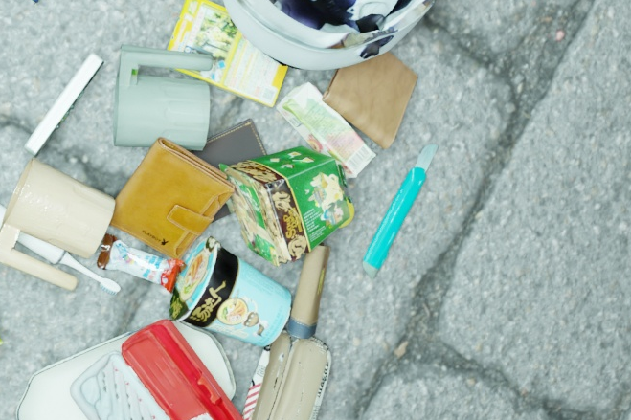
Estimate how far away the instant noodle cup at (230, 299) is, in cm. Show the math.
Endpoints: (178, 273), (290, 309)
True span ≈ 14.1 cm
Apparent span = √((290 − 178)² + (309 − 273)²) = 118 px
Focal length ≈ 880 px
Depth = focal length × true span / apparent span = 880 × 14.1 / 118 = 105.2 cm
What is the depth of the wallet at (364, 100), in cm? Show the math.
Endpoints: (336, 71), (401, 122)
True span ≈ 9.8 cm
Apparent span = √((401 − 336)² + (122 − 71)²) = 83 px
Depth = focal length × true span / apparent span = 880 × 9.8 / 83 = 103.9 cm
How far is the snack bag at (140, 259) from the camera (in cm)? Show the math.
Endpoints: (99, 249), (176, 278)
True span ≈ 9.9 cm
Apparent span = √((176 − 99)² + (278 − 249)²) = 82 px
Depth = focal length × true span / apparent span = 880 × 9.9 / 82 = 106.2 cm
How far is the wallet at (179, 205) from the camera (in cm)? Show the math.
Endpoints: (200, 157), (142, 241)
True span ≈ 11.9 cm
Apparent span = √((200 − 142)² + (241 − 157)²) = 102 px
Depth = focal length × true span / apparent span = 880 × 11.9 / 102 = 102.7 cm
